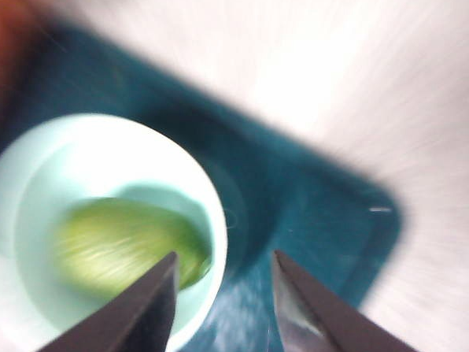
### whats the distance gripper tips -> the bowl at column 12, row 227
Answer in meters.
~0.127 meters

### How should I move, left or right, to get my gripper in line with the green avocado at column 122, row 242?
Left

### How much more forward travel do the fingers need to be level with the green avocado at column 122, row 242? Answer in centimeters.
~4.7 centimeters

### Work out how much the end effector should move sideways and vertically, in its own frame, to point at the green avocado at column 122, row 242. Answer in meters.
0.050 meters left, then 0.020 meters down

